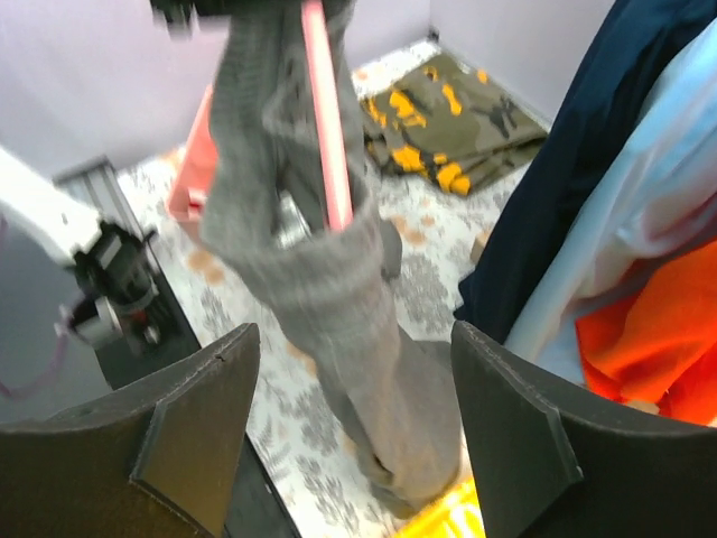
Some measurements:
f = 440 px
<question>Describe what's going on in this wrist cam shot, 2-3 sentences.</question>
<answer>A grey piece of fabric hangs in front of the dark gripper fingers, with a pink bar running down by its upper part. Behind it is a speckled surface with a patterned cloth lying on it and a pink container to the left. More colourful fabric hangs on the right, and part of what looks like another robot arm is blurred on the left.</answer>
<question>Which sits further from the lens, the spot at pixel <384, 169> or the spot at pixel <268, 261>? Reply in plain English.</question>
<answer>Given the spot at pixel <268, 261> and the spot at pixel <384, 169>, the farther one from the lens is the spot at pixel <384, 169>.</answer>
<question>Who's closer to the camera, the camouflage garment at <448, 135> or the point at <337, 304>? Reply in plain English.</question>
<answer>In the comparison between the camouflage garment at <448, 135> and the point at <337, 304>, the closer to the camera is the point at <337, 304>.</answer>
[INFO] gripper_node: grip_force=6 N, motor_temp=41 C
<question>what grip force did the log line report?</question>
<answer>6 N</answer>
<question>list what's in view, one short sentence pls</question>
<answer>There's grey fabric, a pink bar, a camouflage cloth, a pink container, navy, light blue, orange and yellow fabric, and dark gripper fingers.</answer>
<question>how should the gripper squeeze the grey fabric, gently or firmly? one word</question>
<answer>Gently</answer>
